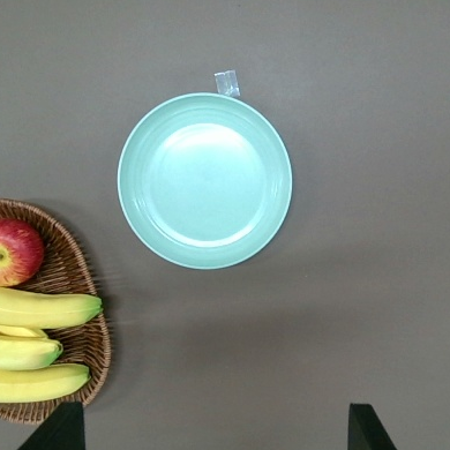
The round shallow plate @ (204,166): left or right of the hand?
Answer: left
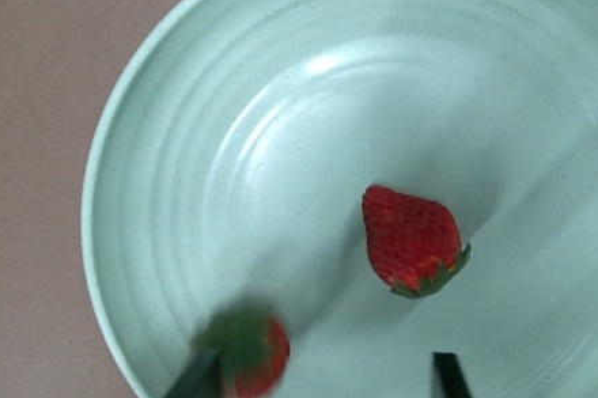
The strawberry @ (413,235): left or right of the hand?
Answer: right
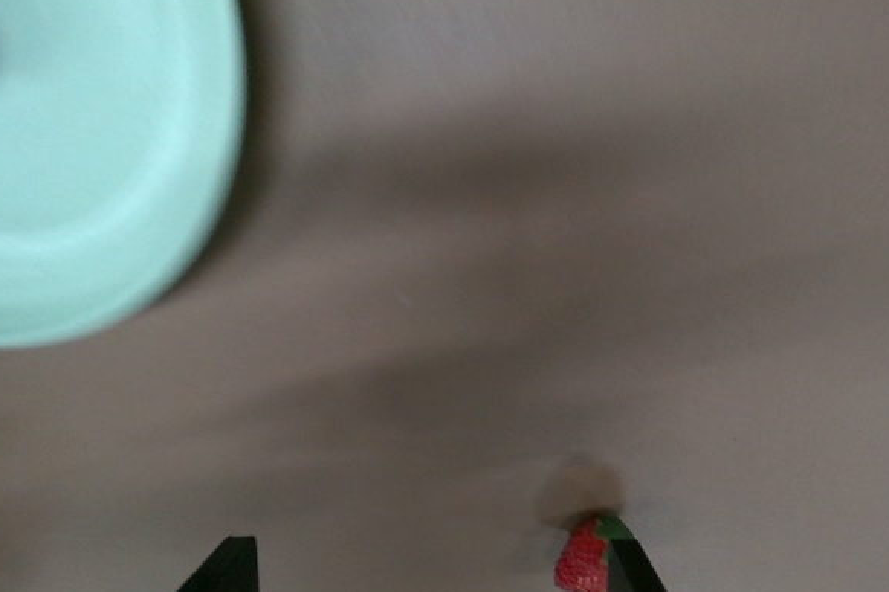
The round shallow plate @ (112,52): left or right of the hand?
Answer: left
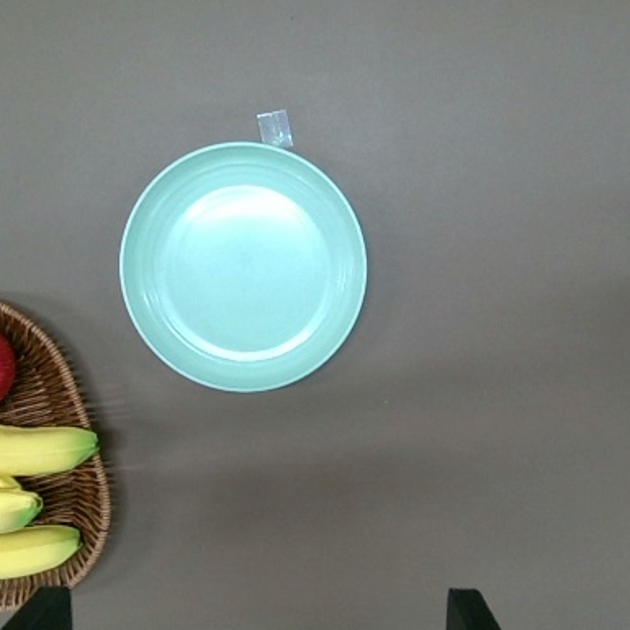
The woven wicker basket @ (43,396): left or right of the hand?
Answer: left
